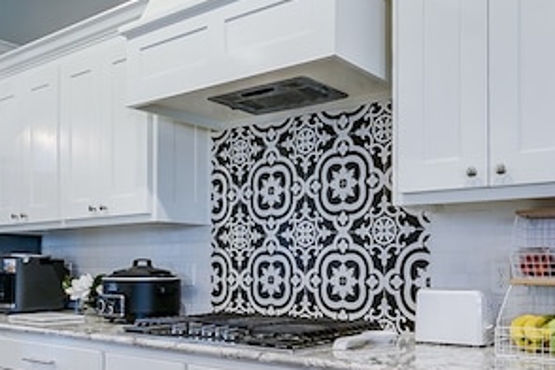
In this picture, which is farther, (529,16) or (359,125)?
(359,125)

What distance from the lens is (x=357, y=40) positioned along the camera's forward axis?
211 cm

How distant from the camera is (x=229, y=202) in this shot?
2.99 m

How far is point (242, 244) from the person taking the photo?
289cm

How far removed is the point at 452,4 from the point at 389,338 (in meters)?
1.08

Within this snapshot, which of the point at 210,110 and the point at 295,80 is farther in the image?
the point at 210,110

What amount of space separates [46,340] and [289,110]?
4.61 ft

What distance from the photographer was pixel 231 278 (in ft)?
9.53

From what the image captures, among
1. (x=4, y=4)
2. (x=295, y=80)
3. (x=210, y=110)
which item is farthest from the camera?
(x=4, y=4)

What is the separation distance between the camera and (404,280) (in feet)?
7.38

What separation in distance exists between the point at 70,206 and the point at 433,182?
6.93ft

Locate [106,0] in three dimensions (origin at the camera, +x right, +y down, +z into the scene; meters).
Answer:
(-0.94, -1.03, 3.86)

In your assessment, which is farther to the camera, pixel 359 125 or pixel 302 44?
pixel 359 125

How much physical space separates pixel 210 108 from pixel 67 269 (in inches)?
61.8

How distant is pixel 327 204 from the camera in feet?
8.41

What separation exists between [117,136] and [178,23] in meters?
0.76

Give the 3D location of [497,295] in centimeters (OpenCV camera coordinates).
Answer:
(77, 38, 200)

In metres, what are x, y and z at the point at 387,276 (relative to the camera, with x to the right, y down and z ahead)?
(0.43, 0.36, 2.31)

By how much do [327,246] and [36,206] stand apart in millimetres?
1770

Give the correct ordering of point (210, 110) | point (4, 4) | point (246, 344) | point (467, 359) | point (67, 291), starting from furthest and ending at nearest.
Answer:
point (4, 4) → point (67, 291) → point (210, 110) → point (246, 344) → point (467, 359)

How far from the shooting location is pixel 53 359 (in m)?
2.55

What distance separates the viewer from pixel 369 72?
2153mm

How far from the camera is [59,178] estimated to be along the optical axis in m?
3.40
